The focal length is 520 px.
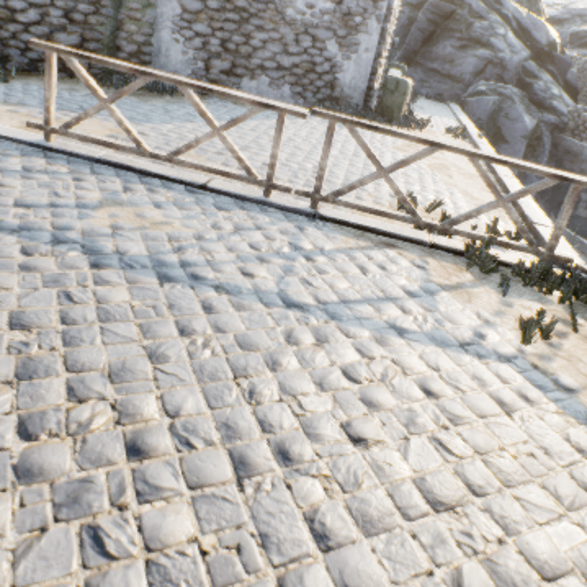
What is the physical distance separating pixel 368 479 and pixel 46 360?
2.06m

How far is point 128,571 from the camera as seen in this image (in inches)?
95.0

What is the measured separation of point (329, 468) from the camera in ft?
10.1

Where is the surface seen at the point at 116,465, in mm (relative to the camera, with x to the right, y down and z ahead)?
(-883, 844, 2844)

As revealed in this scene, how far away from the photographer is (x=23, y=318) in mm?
3692

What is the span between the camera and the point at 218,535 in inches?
103

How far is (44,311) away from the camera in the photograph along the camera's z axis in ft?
12.4

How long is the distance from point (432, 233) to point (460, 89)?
15.5 m

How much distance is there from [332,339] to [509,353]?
5.15 feet

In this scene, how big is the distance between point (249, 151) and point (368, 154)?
2896 millimetres

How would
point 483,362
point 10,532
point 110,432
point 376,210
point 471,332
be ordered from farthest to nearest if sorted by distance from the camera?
point 376,210 > point 471,332 > point 483,362 > point 110,432 > point 10,532

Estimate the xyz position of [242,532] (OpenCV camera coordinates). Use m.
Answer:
(-0.23, 1.10, 2.66)

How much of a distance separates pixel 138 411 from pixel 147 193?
3.42 m

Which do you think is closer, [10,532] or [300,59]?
[10,532]

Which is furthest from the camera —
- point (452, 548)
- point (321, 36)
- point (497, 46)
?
point (497, 46)

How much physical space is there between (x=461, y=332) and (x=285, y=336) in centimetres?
164

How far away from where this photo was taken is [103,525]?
2.56 meters

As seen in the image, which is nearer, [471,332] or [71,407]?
[71,407]

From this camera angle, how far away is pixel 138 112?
9.06 meters

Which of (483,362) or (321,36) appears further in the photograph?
(321,36)

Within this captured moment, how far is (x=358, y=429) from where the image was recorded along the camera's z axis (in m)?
3.38

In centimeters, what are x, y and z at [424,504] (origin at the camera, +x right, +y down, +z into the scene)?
(72, 112, 298)

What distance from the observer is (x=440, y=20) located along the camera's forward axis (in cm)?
2062
